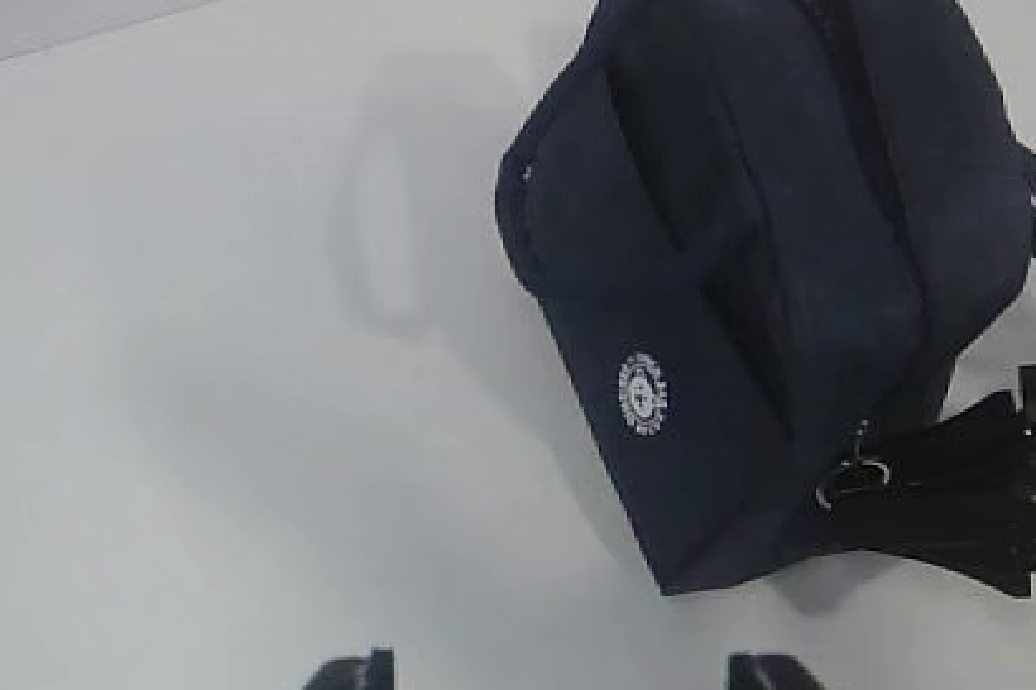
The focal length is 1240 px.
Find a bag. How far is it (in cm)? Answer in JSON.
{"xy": [766, 284], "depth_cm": 43.6}
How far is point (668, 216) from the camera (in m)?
0.47
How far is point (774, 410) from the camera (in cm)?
45.9
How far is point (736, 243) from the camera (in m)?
0.44
